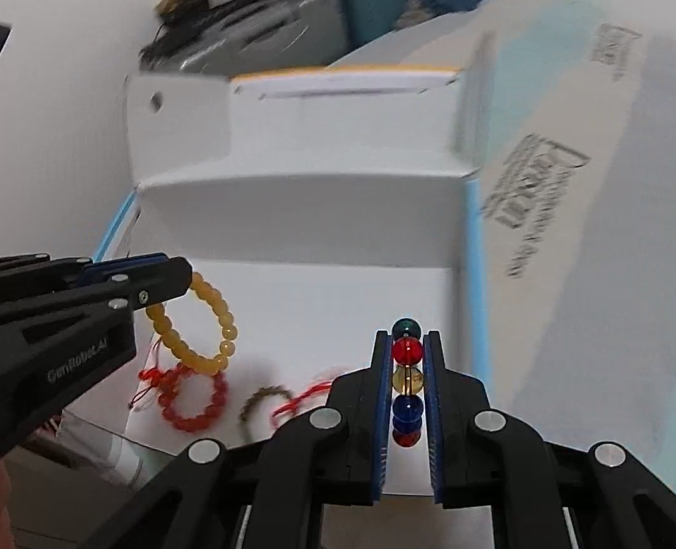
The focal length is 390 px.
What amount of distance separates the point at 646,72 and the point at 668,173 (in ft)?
1.188

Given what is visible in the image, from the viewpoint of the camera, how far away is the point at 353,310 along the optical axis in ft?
1.223

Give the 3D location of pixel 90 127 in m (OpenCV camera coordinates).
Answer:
(-0.591, -0.316, 0.723)

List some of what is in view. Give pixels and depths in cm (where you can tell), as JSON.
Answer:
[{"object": "box floor", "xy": [338, 293], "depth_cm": 38.8}, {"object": "grey case", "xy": [269, 28], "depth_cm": 68.2}, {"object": "red bead bracelet", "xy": [193, 400]}, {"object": "multicolour bead bracelet", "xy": [408, 381]}, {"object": "red cord", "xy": [310, 392]}]

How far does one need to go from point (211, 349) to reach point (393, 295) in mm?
192

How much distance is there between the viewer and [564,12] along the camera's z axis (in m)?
0.702

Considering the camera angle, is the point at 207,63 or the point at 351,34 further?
the point at 351,34

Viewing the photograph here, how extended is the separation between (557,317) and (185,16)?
852mm

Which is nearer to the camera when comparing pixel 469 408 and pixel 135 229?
pixel 469 408

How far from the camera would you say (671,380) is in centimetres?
25.1

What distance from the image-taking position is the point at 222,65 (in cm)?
64.9

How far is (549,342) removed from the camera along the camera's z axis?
12.22 inches

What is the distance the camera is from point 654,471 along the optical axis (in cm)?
21.3

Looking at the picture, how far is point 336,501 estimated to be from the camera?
2.60 inches

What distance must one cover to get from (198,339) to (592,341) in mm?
388

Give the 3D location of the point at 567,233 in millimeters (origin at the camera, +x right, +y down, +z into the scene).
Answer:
(254, -44, 378)

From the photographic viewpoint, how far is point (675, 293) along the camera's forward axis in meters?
0.299
